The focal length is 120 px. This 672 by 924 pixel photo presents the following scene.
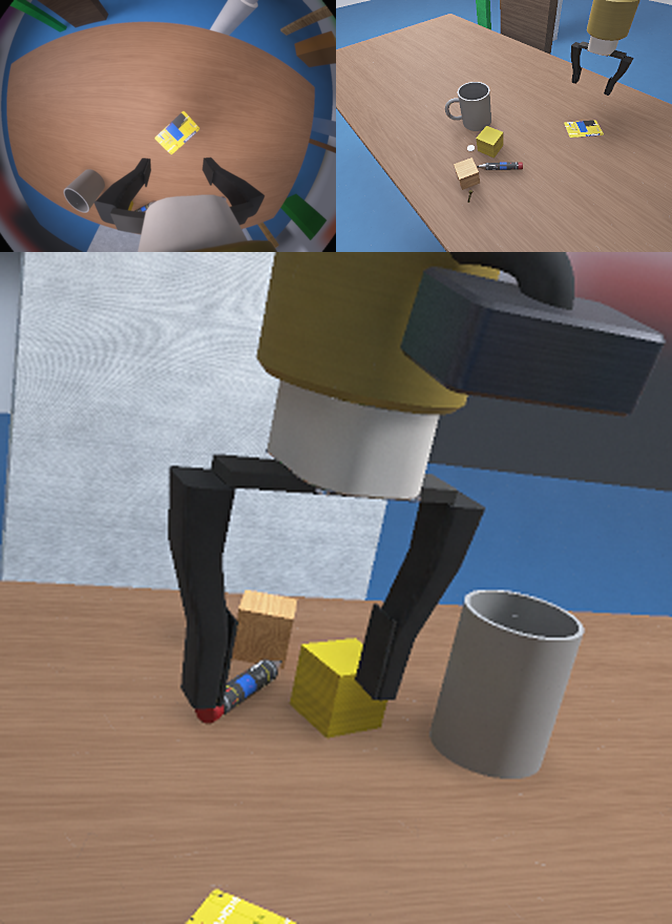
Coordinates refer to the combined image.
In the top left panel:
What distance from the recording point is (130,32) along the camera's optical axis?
0.731 ft

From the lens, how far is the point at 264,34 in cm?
92.2

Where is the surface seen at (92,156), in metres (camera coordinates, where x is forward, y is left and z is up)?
(0.274, 0.196, -0.078)

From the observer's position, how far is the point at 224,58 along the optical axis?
0.235m

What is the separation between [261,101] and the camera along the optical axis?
9.91 inches

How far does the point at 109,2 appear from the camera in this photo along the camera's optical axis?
851 millimetres

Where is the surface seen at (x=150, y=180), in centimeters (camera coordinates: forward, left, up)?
(28.4, 4.2, -13.6)

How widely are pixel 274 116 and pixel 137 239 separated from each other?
5.802ft

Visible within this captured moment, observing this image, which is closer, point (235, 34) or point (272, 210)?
point (272, 210)

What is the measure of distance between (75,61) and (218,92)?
36.8 centimetres

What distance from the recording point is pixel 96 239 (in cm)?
86.5

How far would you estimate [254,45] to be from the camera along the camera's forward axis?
3.154ft

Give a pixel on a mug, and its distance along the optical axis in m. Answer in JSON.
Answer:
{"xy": [85, 189], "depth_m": 0.211}

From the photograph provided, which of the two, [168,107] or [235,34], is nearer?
[168,107]

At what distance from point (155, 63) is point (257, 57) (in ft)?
0.886

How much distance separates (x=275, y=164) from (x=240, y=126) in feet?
0.733

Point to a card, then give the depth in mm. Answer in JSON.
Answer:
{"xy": [177, 132], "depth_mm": 263}

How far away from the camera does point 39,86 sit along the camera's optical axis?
236 millimetres

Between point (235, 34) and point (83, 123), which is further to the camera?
point (235, 34)
